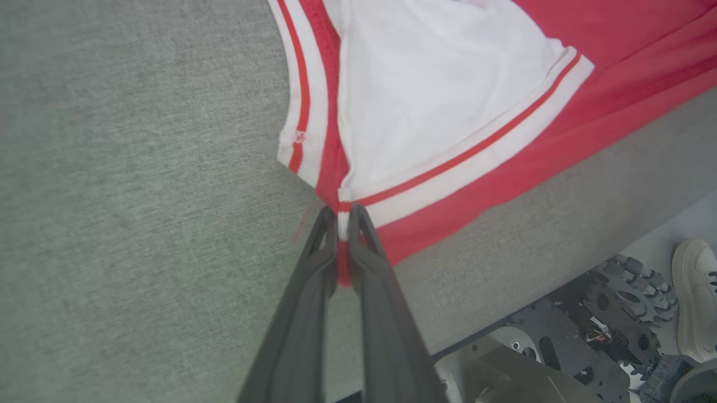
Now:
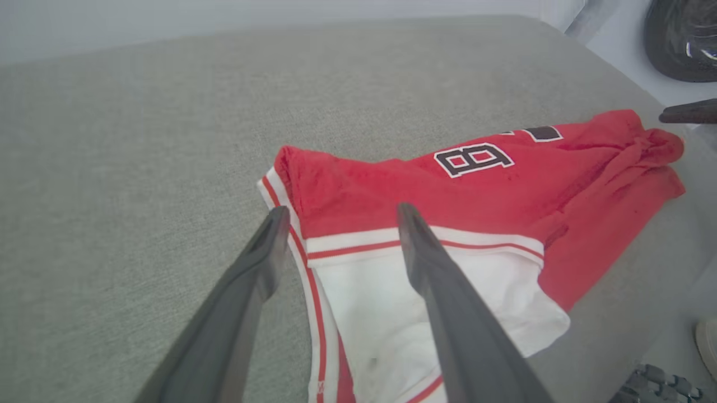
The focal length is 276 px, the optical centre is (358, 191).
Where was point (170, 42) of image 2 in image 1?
out of view
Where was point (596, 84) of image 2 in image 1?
out of view
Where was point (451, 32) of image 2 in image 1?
out of view
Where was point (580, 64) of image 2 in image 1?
out of view
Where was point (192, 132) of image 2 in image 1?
out of view
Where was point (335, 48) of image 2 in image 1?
out of view
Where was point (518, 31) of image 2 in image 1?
out of view
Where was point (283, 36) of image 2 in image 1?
out of view
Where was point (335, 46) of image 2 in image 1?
out of view
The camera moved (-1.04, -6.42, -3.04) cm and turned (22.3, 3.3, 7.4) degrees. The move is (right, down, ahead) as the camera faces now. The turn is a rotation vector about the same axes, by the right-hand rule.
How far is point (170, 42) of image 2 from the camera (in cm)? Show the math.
Same point in image 1: out of view, so can't triangulate
Depth by eye: about 30.1 cm
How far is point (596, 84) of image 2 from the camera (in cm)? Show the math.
Same point in image 1: out of view, so can't triangulate
Depth by eye: about 40.4 cm
